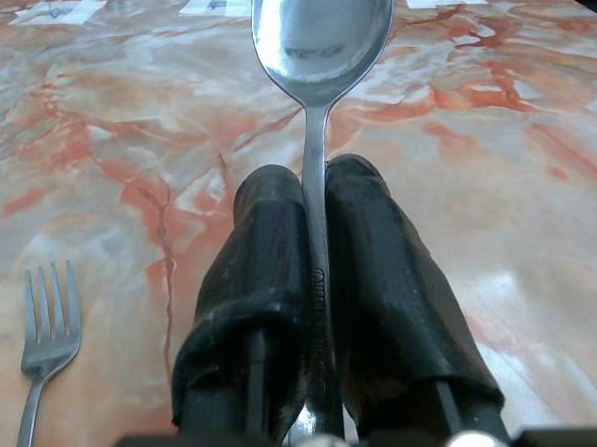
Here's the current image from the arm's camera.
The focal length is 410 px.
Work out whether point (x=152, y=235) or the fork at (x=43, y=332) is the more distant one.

Point (x=152, y=235), by depth.

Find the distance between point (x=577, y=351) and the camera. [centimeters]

Somewhere near 16.6 centimetres.

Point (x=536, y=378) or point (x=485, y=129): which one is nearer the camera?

Point (x=536, y=378) sits closer.

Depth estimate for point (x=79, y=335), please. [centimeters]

The camera is 17.9 centimetres from point (x=79, y=335).

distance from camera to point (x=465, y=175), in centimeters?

About 25.4 centimetres from the camera.

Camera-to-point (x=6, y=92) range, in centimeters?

Around 36.4 centimetres.

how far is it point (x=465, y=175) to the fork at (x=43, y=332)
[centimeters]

Approximately 24.3 centimetres.

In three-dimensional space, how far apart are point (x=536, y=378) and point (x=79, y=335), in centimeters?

They're about 19.1 centimetres apart.

